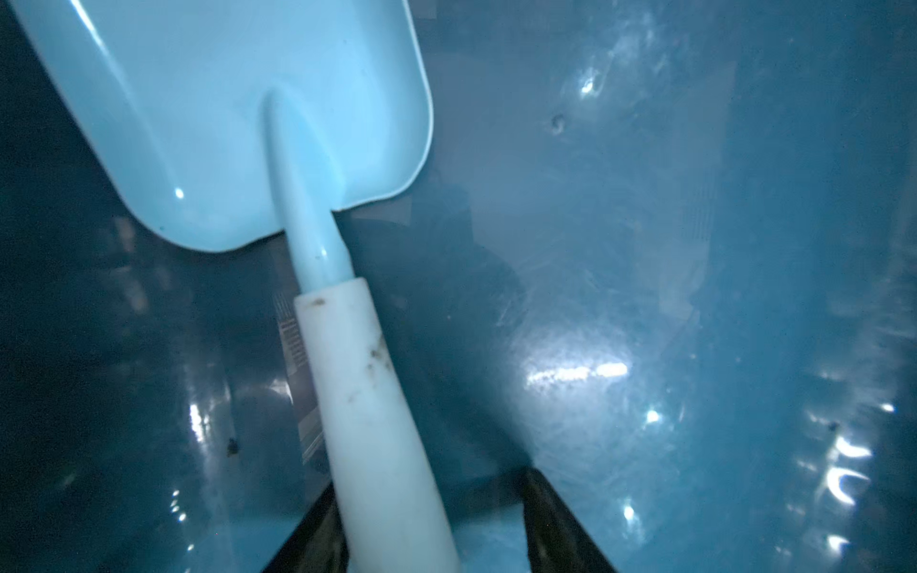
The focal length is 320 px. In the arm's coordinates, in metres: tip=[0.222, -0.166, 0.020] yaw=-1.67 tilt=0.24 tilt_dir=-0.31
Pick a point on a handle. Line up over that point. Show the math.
Handle: at (393, 514)
Spot straight below the gripper: (445, 459)
Error right in the picture ~ -0.012 m
Error up in the picture ~ 0.009 m (measured in the arm's xy plane; from this camera angle, the point appears below the landing spot)
Picture right, in the arm's axes = (cos(yaw), sin(yaw)) = (cos(-1.67), sin(-1.67)) = (-0.099, -0.995)
Picture up, in the arm's axes = (-sin(yaw), cos(yaw)) = (0.995, -0.099)
Move = error right * picture right + error up * picture up = -0.012 * (-0.099, -0.995) + 0.009 * (0.995, -0.099) = (0.010, 0.011) m
Goal = tip + move = (0.222, -0.166) + (0.010, 0.011) = (0.232, -0.155) m
Distance to move = sqrt(0.010**2 + 0.011**2) = 0.015 m
Lined up already (within 0.02 m)? 0.015 < 0.02, so yes
